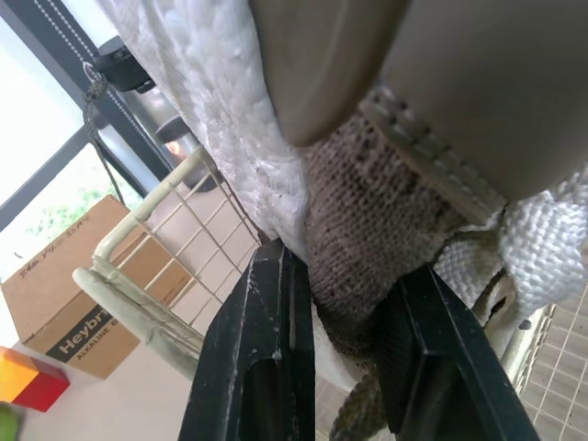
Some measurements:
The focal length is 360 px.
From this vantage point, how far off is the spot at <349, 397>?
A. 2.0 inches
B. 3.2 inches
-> B. 3.2 inches
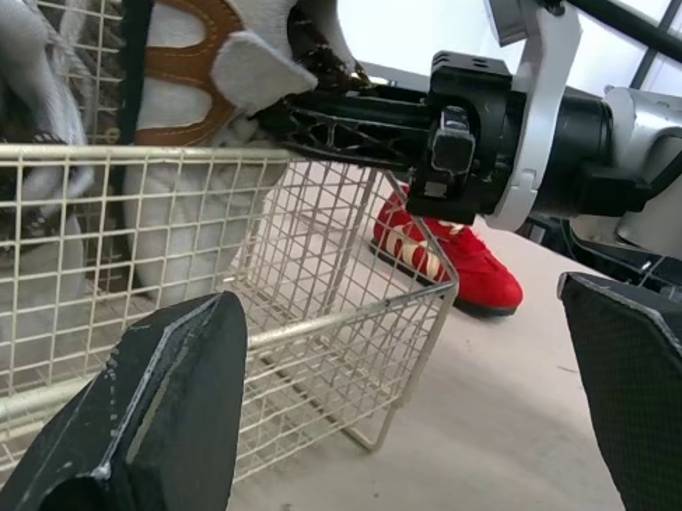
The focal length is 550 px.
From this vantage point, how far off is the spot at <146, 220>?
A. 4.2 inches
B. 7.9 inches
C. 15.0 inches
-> B. 7.9 inches
